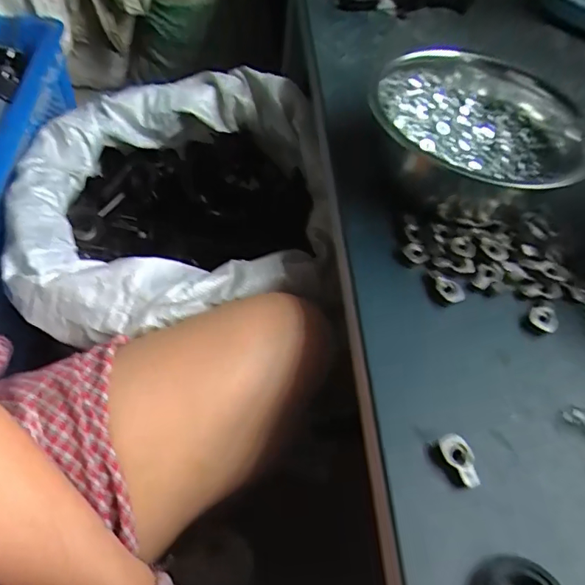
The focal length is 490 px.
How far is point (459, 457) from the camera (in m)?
0.280
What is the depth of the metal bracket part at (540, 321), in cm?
35.1
